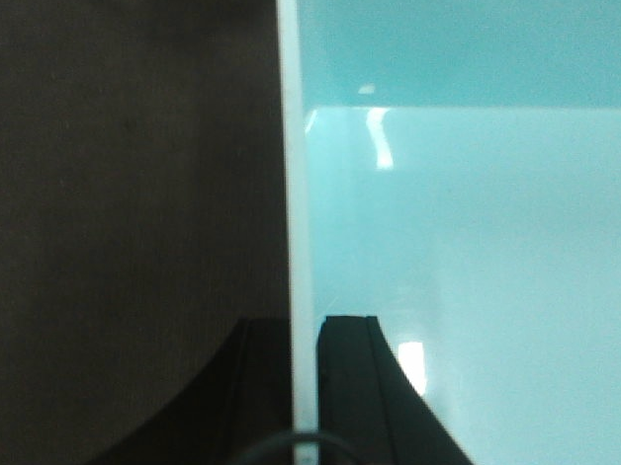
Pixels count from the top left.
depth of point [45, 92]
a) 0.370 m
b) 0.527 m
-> a
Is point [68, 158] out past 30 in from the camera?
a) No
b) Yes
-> a
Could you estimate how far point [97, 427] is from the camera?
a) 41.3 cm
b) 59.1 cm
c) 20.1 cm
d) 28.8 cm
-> d
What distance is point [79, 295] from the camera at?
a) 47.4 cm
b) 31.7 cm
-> b
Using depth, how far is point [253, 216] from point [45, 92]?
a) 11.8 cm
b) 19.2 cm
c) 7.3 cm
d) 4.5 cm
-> b
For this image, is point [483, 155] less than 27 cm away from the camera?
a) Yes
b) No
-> a
